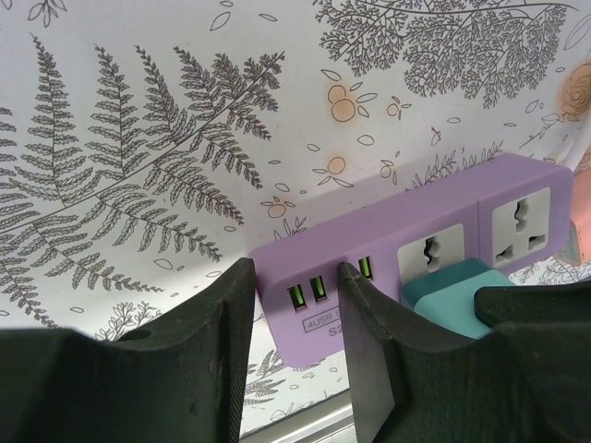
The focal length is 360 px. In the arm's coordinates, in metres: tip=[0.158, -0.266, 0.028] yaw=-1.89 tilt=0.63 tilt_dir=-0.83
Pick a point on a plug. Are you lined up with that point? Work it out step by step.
Plug: pixel (449, 295)
Where the gripper would land if lowered vertically: (295, 267)
Offset right in the picture ≈ 0.056 m
Offset up in the picture ≈ -0.009 m
Picture right, in the arm's axes = (cos(yaw), sin(yaw)) = (cos(-1.89), sin(-1.89)) = (-0.314, -0.949)
Picture up, in the arm's axes = (-sin(yaw), cos(yaw)) = (0.949, -0.314)
Move = offset right * picture right + offset up * picture up = 0.056 * (-0.314, -0.949) + (-0.009) * (0.949, -0.314) = (-0.026, -0.050) m
Target = tip + move = (0.158, -0.266) + (-0.026, -0.050) = (0.132, -0.316) m
Distance to move = sqrt((-0.026)^2 + (-0.050)^2) = 0.056 m
Lined up (within 0.02 m)? 0.056 >= 0.02, so no
